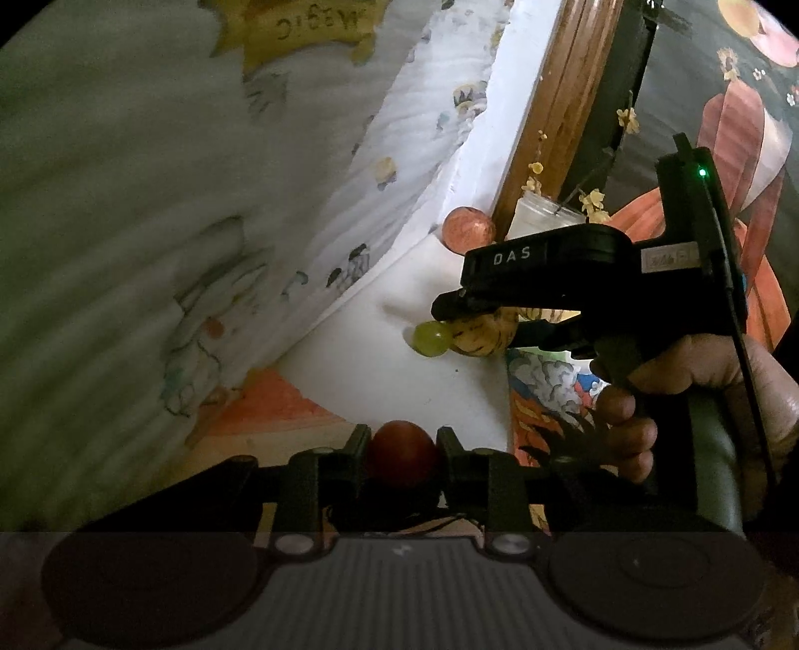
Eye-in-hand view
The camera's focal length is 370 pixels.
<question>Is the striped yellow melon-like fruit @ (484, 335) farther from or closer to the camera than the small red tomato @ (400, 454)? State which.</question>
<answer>farther</answer>
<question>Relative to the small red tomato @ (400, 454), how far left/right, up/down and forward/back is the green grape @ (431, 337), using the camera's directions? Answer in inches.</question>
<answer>0.8 to the right / 1.8 up / 4.1 forward</answer>
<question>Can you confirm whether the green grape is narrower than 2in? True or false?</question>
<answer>True.</answer>
